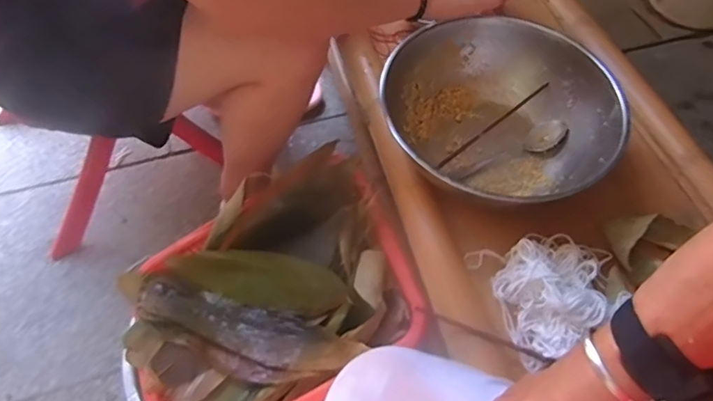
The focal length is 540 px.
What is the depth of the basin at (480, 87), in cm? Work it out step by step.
Edges: (383, 110), (630, 110)
Physical size ≈ 33.7 cm
Size in the image = 630 - 383 = 247 px
Depth = focal length * physical size / size in the image = 540 * 33.7 / 247 = 73.7 cm
